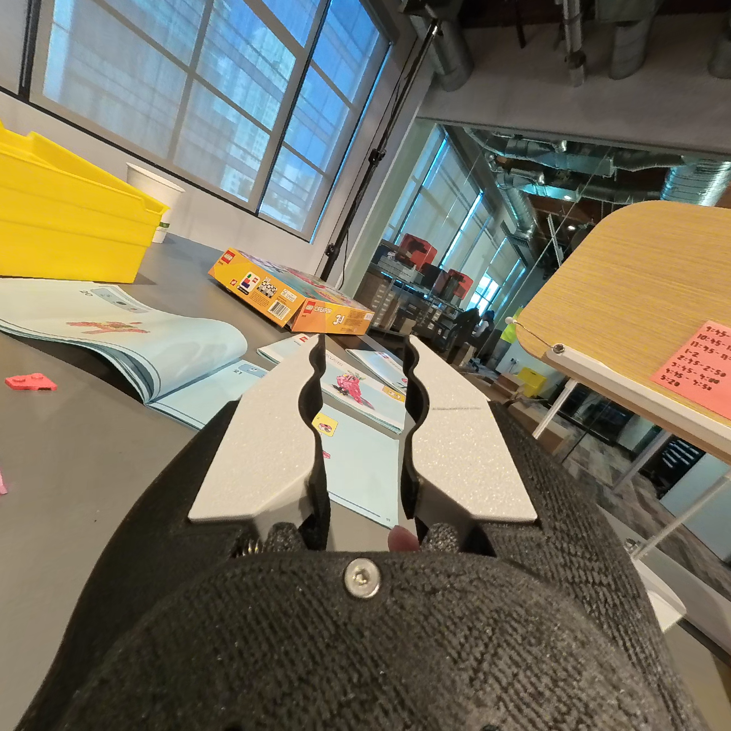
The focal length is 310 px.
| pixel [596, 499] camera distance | 2.67m |
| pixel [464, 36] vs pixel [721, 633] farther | Pixel [464, 36] |
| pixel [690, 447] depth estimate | 3.68m |
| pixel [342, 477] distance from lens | 0.24m |
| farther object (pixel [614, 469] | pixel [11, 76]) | Pixel [614, 469] |
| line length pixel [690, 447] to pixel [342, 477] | 5.29m |
